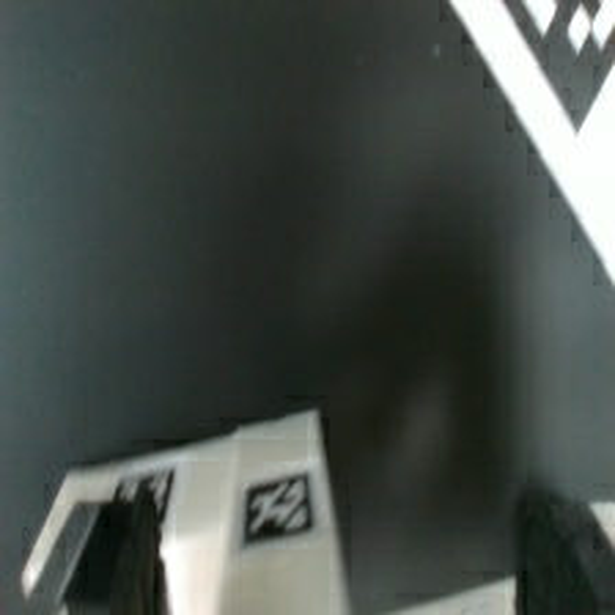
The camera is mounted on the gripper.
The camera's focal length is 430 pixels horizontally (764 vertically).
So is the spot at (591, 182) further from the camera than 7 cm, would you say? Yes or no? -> Yes.
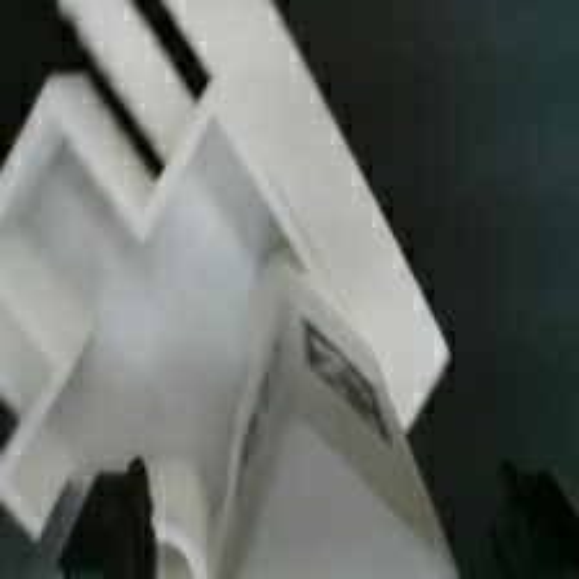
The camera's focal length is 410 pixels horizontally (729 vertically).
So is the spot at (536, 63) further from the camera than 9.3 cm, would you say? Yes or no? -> Yes.
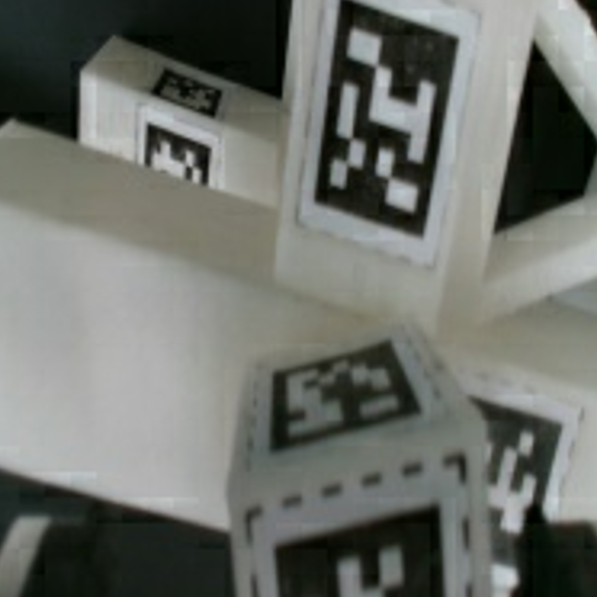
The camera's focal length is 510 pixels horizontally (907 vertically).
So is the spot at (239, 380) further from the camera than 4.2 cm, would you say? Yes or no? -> Yes.
